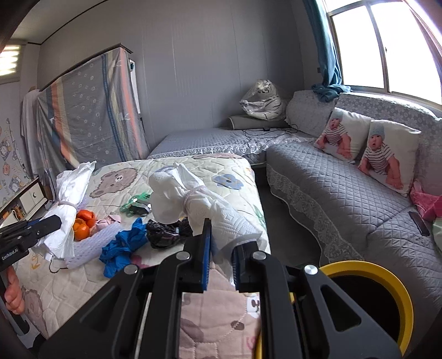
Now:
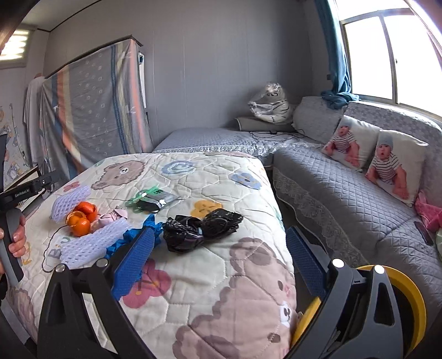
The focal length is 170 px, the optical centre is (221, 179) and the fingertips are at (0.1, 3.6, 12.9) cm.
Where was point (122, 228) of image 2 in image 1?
[115, 230]
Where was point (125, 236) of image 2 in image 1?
[117, 237]
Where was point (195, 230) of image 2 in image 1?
[173, 229]
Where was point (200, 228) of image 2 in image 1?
[178, 227]
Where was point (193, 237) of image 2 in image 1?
[169, 236]
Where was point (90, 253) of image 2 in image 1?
[89, 253]
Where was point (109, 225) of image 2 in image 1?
[105, 229]
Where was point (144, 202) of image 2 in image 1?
[135, 207]
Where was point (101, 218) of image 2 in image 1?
[98, 223]
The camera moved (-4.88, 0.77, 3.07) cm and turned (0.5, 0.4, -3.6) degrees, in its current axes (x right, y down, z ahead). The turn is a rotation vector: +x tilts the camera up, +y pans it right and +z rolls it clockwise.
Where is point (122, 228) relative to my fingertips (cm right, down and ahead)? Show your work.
In image 1: (115, 230)
Lens distortion: too large to triangulate
Depth ~ 24.4 cm
Right of the camera ~ -16.7 cm
Down from the camera ~ 8.2 cm
Offset = (right, down, depth) - fingertips = (-16.7, 8.2, 24.4) - (0.1, 3.6, 12.9) = (-16.8, 4.6, 11.5) cm
Between the fingers? no
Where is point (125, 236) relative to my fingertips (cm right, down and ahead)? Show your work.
In image 1: (117, 237)
Lens distortion: too large to triangulate
Depth ~ 21.7 cm
Right of the camera ~ -14.5 cm
Down from the camera ~ 8.6 cm
Offset = (right, down, depth) - fingertips = (-14.5, 8.6, 21.7) - (0.1, 3.6, 12.9) = (-14.6, 5.0, 8.8) cm
Between the fingers? no
